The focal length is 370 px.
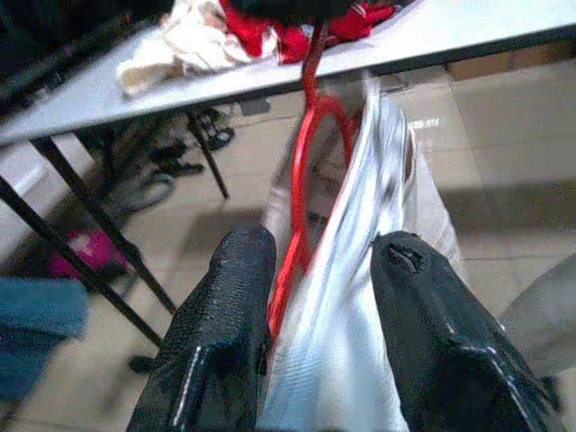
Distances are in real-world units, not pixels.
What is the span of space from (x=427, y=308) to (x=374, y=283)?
2.8 centimetres

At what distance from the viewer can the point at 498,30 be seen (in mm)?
505

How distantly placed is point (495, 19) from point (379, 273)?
0.60 m

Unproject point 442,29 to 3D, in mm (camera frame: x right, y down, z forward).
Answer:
(228, -287, 559)

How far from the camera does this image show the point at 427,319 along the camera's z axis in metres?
0.07

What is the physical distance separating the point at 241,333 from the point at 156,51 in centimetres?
77.4

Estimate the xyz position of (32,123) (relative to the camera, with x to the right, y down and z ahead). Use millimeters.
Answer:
(-566, -201, 789)

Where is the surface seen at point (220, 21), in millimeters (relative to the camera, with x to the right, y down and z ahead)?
(-151, -402, 750)

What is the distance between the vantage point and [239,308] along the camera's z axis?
0.07m

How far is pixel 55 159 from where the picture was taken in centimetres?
83.4

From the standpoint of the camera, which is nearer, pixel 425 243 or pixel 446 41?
pixel 425 243

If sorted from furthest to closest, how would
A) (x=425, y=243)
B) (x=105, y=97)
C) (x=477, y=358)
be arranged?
(x=105, y=97)
(x=425, y=243)
(x=477, y=358)

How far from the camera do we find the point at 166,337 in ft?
0.21

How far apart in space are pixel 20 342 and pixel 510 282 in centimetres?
111.6

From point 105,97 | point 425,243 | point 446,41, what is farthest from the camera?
point 105,97

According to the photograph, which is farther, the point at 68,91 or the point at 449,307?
the point at 68,91

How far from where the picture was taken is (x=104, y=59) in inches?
39.47

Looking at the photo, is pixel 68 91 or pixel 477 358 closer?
pixel 477 358

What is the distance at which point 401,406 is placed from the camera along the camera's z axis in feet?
0.26

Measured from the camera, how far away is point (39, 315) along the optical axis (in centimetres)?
54.7

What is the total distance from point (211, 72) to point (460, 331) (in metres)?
0.73

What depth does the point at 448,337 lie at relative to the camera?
0.203ft
